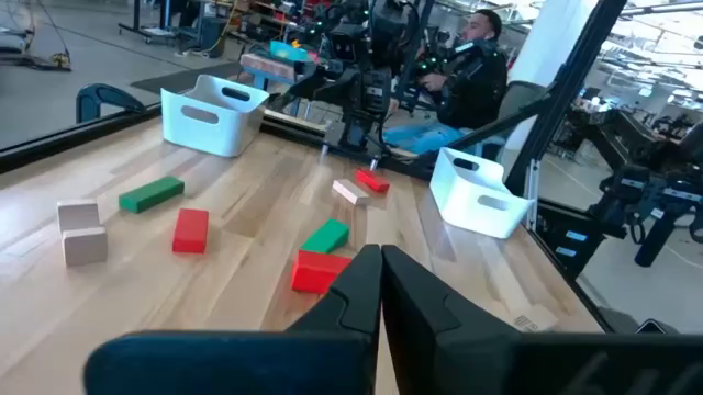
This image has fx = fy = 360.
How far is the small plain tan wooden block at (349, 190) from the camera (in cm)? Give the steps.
Physical span ≈ 6.7 cm
Endpoints: (335, 180), (366, 203)
Span in the image = sqrt((366 - 335)^2 + (203 - 180)^2) = 39 px
Depth = focal length * physical span / span in the image = 360 * 6.7 / 39 = 61.8 cm
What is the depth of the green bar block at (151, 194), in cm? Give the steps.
Physical span ≈ 7.5 cm
Endpoints: (121, 207), (182, 183)
Span in the image = sqrt((182 - 121)^2 + (207 - 183)^2) = 66 px
Depth = focal length * physical span / span in the image = 360 * 7.5 / 66 = 40.9 cm
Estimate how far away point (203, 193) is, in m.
0.47
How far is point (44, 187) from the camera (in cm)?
38.4
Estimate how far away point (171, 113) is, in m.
0.55
